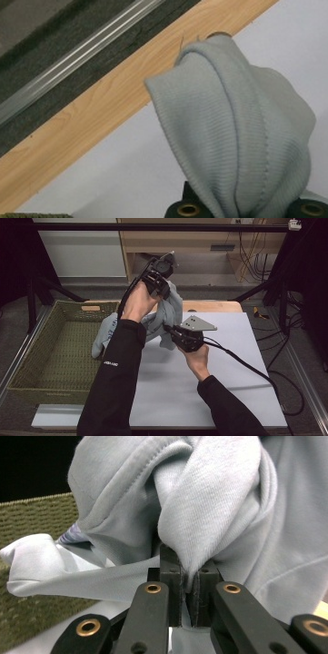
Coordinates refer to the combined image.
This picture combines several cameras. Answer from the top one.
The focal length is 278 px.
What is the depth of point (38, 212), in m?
0.386
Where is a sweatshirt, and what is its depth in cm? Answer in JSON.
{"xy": [246, 163], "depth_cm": 7.8}
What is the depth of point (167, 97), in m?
0.082
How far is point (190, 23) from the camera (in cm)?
44.9
